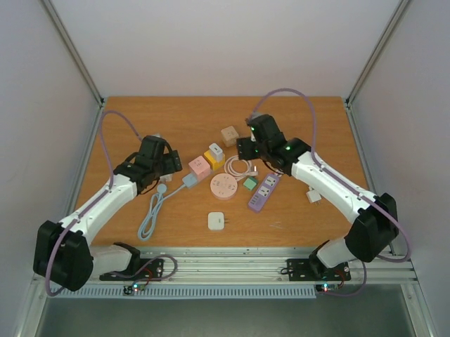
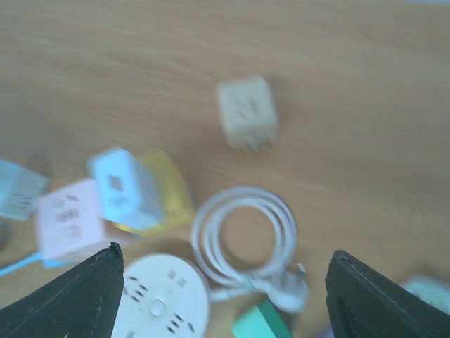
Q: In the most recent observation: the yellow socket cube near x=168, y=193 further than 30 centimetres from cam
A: No.
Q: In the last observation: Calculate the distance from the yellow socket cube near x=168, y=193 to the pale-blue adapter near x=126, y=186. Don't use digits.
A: Five centimetres.
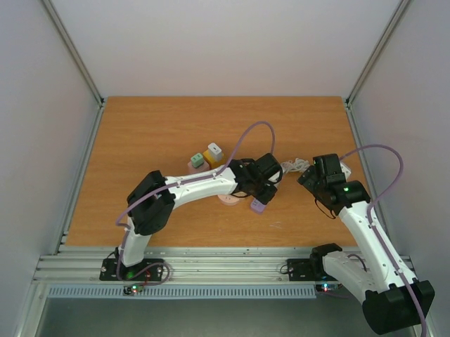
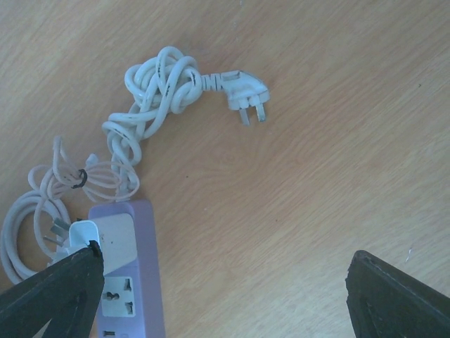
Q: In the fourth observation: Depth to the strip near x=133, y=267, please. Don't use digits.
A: Twenty-three centimetres.
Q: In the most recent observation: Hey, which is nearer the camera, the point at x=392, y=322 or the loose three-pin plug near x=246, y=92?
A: The point at x=392, y=322.
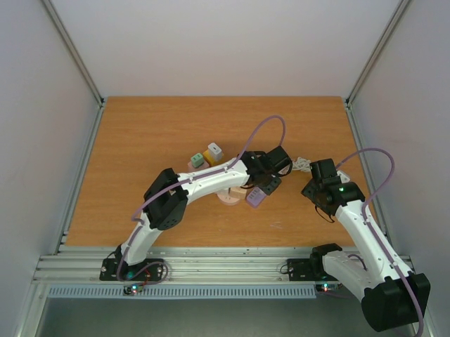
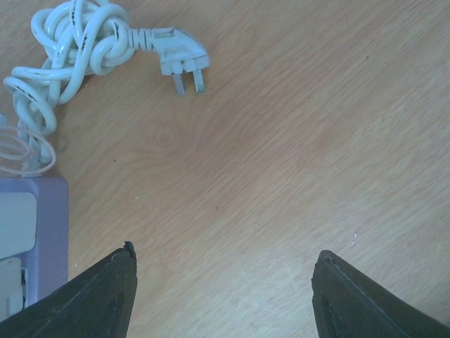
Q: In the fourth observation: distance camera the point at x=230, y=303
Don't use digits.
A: Twenty-four centimetres.
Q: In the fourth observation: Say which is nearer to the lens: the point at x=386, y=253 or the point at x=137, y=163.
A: The point at x=386, y=253.
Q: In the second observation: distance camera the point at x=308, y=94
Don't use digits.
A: Thirty-five centimetres.
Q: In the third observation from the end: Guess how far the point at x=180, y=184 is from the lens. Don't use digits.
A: Twenty-six centimetres.
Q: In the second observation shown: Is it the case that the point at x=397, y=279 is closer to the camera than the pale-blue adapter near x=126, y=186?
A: No.
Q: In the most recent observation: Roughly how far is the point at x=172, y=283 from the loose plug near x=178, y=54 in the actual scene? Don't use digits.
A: Seventeen centimetres.
